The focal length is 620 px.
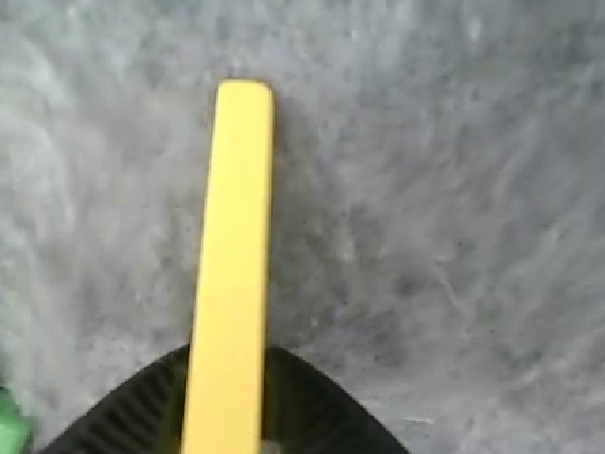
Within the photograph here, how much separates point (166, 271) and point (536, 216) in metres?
0.062

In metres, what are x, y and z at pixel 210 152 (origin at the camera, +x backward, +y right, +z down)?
(-0.099, -0.015, -0.012)

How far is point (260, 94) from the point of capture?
9.5cm

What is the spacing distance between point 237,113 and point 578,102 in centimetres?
5.1

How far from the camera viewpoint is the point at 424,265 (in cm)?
10.7

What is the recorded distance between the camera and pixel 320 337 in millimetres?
111

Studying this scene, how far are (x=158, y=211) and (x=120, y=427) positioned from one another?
0.116 ft

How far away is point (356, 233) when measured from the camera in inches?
4.10

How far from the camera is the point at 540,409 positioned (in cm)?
11.8

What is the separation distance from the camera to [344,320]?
0.110 m

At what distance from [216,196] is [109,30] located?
0.029 meters

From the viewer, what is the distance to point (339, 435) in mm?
96

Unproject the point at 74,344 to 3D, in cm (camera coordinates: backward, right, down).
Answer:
(-11.1, -4.2, 2.2)

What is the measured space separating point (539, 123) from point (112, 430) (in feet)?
0.265

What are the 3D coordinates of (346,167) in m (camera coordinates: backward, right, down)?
(-0.100, 0.007, -0.009)

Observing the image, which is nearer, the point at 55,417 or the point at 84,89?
the point at 84,89

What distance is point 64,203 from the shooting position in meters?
0.100

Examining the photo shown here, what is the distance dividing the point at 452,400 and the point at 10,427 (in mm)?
82

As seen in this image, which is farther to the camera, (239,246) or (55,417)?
(55,417)

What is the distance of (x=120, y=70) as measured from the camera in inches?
3.67
